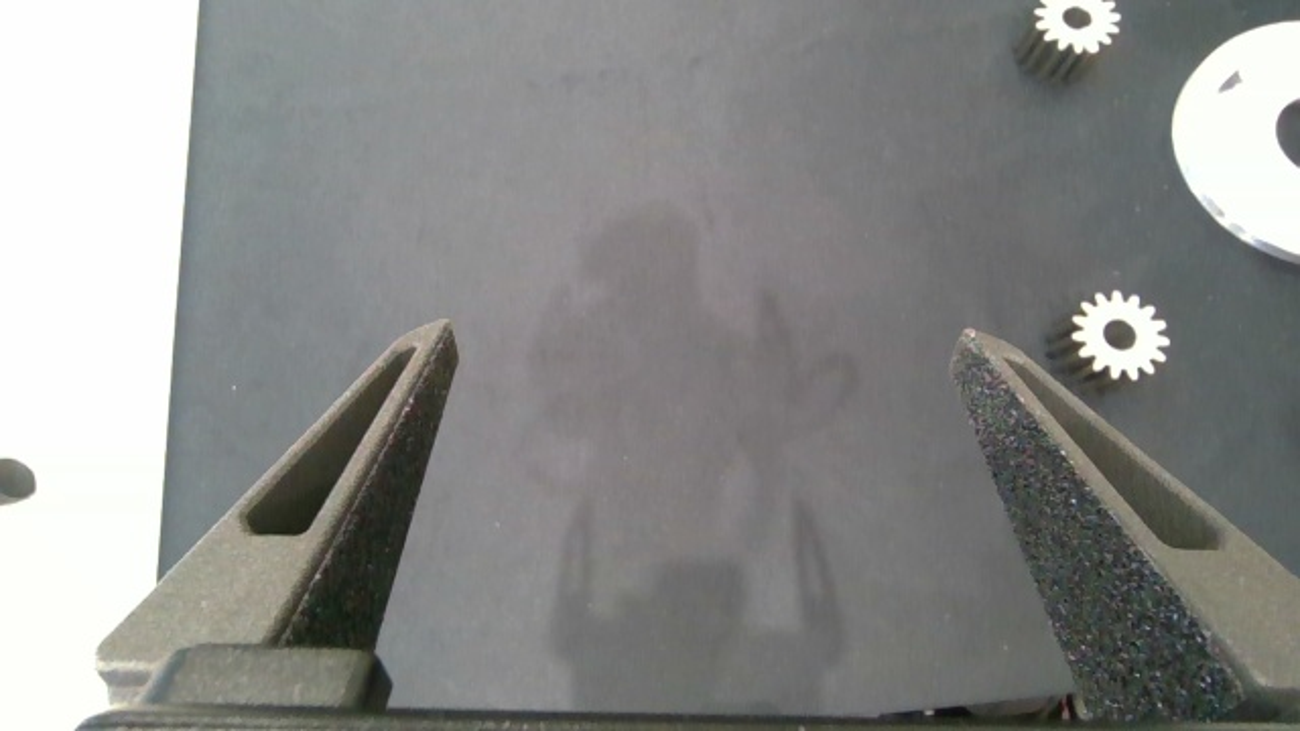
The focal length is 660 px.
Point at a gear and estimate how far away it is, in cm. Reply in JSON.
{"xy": [1118, 336], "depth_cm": 30.4}
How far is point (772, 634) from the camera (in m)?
0.300
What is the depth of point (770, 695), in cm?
29.3
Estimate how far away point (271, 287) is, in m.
0.355
